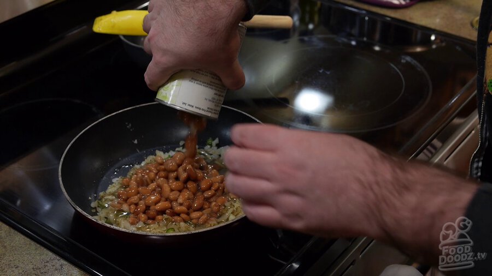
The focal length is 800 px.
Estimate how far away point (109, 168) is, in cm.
103.6
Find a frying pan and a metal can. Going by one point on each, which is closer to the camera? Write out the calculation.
Frying pan: pixel (130, 150), depth ~ 106.7 cm
Metal can: pixel (195, 90), depth ~ 87.0 cm
Comparison: 87.0 < 106.7
Answer: metal can
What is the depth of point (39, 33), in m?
1.174
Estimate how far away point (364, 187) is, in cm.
69.7
